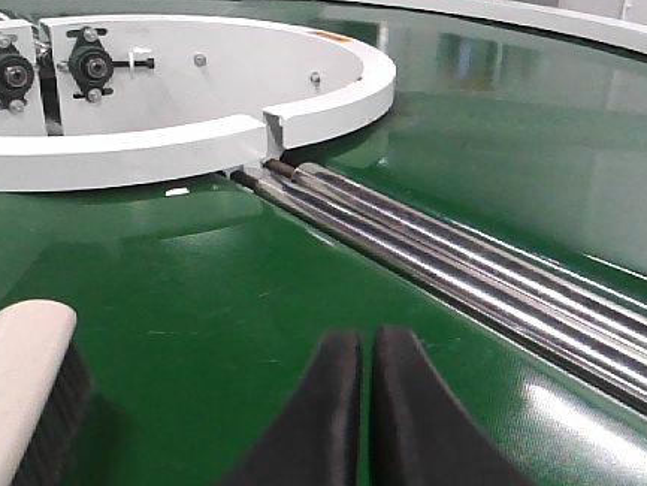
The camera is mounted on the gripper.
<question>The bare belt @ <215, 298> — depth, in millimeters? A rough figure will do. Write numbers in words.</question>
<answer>four hundred sixty-six millimetres</answer>
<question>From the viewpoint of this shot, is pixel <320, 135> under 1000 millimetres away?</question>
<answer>yes</answer>
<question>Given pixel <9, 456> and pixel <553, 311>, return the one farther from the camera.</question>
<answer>pixel <553, 311></answer>
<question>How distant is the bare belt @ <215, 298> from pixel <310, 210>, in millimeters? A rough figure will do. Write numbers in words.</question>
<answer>one hundred fifty-four millimetres</answer>
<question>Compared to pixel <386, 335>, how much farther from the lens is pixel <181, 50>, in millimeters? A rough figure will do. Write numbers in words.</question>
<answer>one thousand two millimetres</answer>
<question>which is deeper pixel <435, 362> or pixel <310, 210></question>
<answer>pixel <310, 210></answer>
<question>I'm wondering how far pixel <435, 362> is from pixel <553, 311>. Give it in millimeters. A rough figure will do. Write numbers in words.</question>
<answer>one hundred one millimetres</answer>
